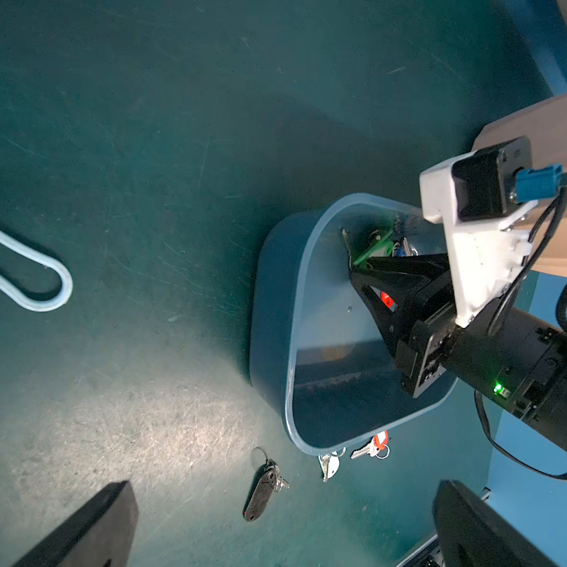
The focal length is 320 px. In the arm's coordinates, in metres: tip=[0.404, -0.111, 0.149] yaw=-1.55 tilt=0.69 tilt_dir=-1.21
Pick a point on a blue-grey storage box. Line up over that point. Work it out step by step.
Blue-grey storage box: at (324, 374)
Where the gripper would land: (154, 342)
Gap right in the image ≈ 0.146 m
Gap up in the image ≈ -0.064 m
Image right, in the arm's axes = (cos(yaw), sin(yaw)) = (cos(-1.55), sin(-1.55)) = (0.021, -1.000)
Image up, in the arm's axes = (-sin(yaw), cos(yaw)) = (1.000, 0.021)
Move = gap right × image right + gap up × image up = 0.146 × (0.021, -1.000) + (-0.064) × (1.000, 0.021) = (-0.061, -0.147) m
Target = tip + move = (0.404, -0.111) + (-0.061, -0.147) = (0.343, -0.258) m
Length of the move = √((-0.061)² + (-0.147)²) = 0.159 m
Lined up already (within 0.02 m)? 0.159 ≥ 0.02, so no
